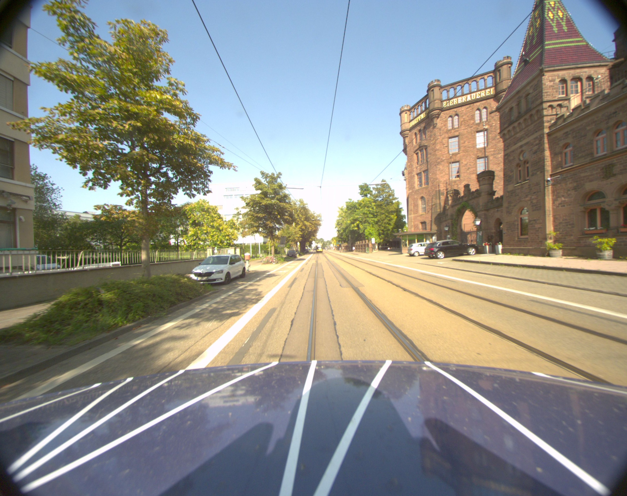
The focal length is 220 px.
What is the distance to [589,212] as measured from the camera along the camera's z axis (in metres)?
12.2

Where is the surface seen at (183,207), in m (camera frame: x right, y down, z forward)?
(-19.66, -6.44, 32.94)

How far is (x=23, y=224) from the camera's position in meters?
13.6

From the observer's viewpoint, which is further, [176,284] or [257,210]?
[257,210]

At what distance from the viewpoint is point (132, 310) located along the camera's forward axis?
5.26 metres

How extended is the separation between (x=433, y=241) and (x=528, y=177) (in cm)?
1568

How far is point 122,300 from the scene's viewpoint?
5.33 metres

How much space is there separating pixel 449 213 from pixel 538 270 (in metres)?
17.9

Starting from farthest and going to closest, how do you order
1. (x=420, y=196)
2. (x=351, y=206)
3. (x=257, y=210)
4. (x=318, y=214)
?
(x=351, y=206), (x=318, y=214), (x=420, y=196), (x=257, y=210)

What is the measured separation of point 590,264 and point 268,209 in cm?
2357

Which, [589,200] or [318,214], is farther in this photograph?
[318,214]

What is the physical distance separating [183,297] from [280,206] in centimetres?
1698

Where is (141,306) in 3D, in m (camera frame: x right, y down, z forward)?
(-4.36, 1.42, 5.53)

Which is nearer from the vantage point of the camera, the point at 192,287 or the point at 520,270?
the point at 192,287

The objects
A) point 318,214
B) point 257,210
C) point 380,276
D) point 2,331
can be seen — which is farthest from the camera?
point 318,214

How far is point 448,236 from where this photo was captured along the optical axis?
1076 inches

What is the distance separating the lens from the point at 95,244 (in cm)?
2850

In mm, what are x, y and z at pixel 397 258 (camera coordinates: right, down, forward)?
(9738, 971, 26062)

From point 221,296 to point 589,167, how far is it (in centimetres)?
1985

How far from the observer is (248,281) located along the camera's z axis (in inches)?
503

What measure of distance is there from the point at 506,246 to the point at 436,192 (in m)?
15.5

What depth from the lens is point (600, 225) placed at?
1182cm

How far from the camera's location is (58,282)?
7.70m
